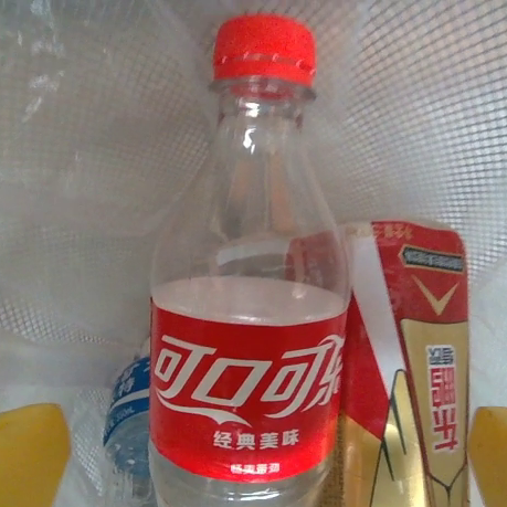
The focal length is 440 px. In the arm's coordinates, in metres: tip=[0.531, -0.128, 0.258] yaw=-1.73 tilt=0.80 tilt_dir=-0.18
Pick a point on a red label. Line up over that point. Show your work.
Red label: at (245, 398)
Going straight down, the gripper lands at: (266, 425)
Offset right in the image: about -0.005 m
Offset up in the image: about 0.007 m
Image right, in the arm's axes = (cos(yaw), sin(yaw)) = (cos(-1.73), sin(-1.73)) = (-0.159, -0.987)
Image up, in the arm's axes = (-sin(yaw), cos(yaw)) = (0.987, -0.159)
Move = offset right * image right + offset up * image up = -0.005 * (-0.159, -0.987) + 0.007 * (0.987, -0.159) = (0.008, 0.004) m
Goal = tip + move = (0.531, -0.128) + (0.008, 0.004) = (0.539, -0.124) m
Length of the move = sqrt(0.008^2 + 0.004^2) = 0.009 m
Lined up before moving (within 0.02 m)? 0.009 < 0.02, so yes
